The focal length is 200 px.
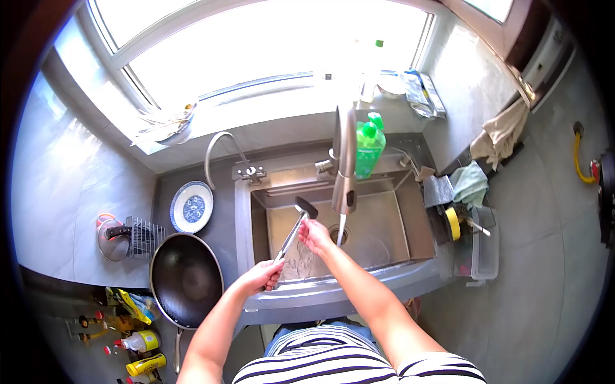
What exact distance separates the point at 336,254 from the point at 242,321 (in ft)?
1.31

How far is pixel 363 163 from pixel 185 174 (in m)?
0.91

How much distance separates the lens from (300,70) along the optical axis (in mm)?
589

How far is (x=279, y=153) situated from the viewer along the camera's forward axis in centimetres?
70.5

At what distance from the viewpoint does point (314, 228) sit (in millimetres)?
520

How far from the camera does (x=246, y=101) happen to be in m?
0.62

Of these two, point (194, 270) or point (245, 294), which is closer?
point (245, 294)

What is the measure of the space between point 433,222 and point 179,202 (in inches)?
37.95

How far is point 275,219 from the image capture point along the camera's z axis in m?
1.08

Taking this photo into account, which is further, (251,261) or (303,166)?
(303,166)

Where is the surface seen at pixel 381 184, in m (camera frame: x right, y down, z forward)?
(0.295, -0.066, 0.841)

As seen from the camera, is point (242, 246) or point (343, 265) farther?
point (242, 246)

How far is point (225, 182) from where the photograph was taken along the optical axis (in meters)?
0.70

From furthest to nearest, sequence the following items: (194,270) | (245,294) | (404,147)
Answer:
(404,147), (194,270), (245,294)

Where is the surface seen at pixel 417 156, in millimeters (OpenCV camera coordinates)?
(431, -177, 734)

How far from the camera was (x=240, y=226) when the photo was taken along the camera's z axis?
0.64m

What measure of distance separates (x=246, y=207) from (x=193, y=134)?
0.33 metres

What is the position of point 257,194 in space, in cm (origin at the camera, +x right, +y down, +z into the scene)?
(-25.1, -1.9, 85.1)

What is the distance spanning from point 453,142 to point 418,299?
953 mm

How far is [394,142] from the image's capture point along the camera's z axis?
73.6 centimetres

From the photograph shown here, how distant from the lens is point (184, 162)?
0.66m

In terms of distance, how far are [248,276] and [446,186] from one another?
2.156 feet

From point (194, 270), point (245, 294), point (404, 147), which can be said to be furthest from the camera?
point (404, 147)
